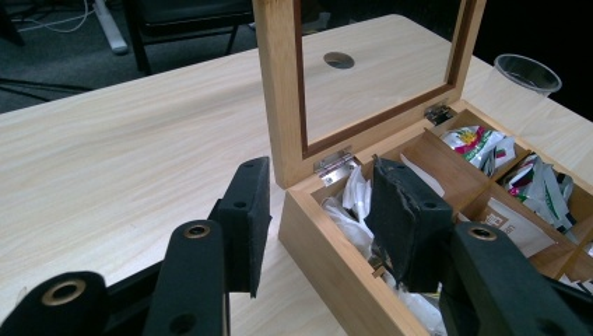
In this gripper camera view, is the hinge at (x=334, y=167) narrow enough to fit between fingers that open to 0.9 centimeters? No.
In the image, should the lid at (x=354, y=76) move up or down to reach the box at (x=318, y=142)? Down.
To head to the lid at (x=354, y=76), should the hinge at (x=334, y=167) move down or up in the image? Up.
